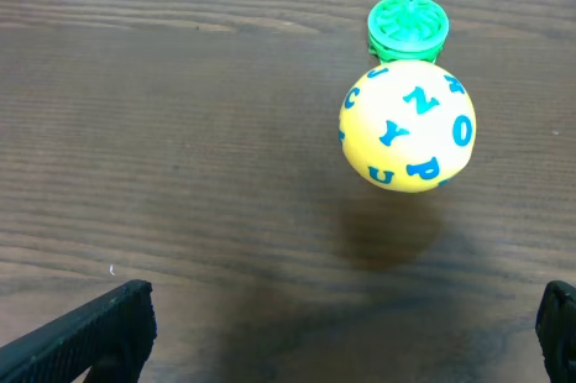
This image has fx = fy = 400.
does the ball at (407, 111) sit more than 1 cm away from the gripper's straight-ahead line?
Yep.
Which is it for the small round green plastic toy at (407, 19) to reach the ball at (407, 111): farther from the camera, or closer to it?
Closer.
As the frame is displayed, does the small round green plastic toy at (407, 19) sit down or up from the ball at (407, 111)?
Up.
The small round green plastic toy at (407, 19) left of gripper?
Nope.
